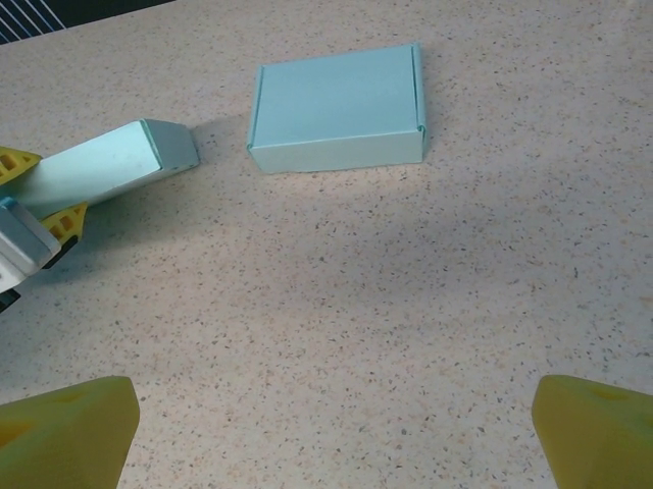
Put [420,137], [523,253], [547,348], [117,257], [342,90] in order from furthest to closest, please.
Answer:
[117,257] → [342,90] → [420,137] → [523,253] → [547,348]

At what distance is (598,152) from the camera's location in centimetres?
32.5

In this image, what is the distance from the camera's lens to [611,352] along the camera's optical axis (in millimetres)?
264

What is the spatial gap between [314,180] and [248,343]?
6.16 inches

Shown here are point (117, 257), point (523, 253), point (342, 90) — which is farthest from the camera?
point (117, 257)

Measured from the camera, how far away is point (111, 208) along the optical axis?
406mm

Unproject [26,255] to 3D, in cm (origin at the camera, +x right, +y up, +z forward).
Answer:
(-17.4, -0.4, 22.8)

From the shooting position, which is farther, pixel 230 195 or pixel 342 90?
pixel 230 195

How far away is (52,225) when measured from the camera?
303 millimetres

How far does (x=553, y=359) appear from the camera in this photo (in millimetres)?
269

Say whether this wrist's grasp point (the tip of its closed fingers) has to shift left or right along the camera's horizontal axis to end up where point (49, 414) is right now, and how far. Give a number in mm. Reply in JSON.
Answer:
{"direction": "left", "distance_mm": 52}

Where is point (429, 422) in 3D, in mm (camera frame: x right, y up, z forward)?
(68, -118, 269)

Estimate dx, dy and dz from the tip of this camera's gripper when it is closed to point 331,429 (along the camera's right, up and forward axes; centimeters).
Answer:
(0.1, -9.3, 18.6)

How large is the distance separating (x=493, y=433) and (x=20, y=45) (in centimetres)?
75.3

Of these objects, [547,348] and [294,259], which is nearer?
[547,348]

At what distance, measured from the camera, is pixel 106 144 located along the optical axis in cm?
30.3

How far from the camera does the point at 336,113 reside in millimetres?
342

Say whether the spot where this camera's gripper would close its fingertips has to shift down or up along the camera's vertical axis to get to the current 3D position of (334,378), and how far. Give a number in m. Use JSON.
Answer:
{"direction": "down", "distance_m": 0.061}

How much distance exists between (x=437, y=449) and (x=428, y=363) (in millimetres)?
56

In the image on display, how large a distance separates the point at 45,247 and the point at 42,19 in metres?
0.497

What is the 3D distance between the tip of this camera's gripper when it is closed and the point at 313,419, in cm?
21.1

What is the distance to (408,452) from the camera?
263mm

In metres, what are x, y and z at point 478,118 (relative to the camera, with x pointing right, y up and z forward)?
(0.137, 0.118, 0.362)

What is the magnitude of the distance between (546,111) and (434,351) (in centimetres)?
23.7

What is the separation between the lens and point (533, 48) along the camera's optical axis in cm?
38.2

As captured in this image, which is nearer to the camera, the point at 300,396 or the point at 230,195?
the point at 300,396

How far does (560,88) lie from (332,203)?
23.2 cm
